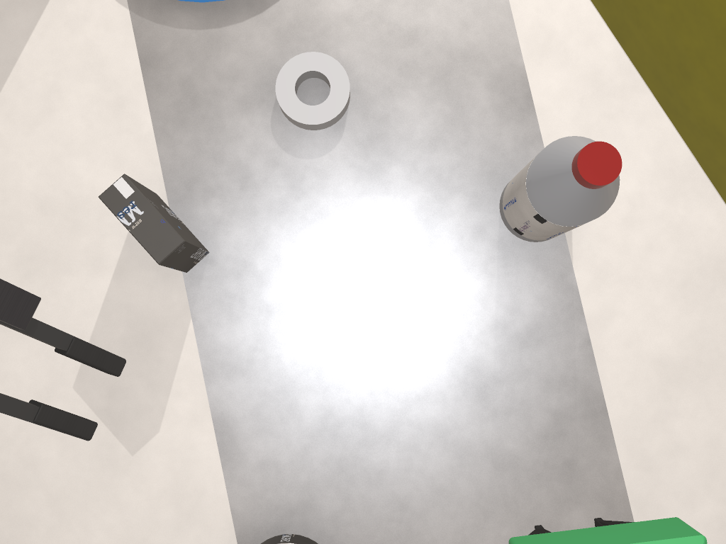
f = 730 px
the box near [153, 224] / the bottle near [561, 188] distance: 31 centimeters.
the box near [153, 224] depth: 57 centimeters.
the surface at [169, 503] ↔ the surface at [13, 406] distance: 29 centimeters.
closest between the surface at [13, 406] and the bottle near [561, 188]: The surface at [13, 406].
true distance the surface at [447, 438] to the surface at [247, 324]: 21 centimeters.
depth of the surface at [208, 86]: 68 centimeters.
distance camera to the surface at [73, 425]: 43 centimeters.
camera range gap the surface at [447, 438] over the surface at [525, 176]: 9 centimeters.
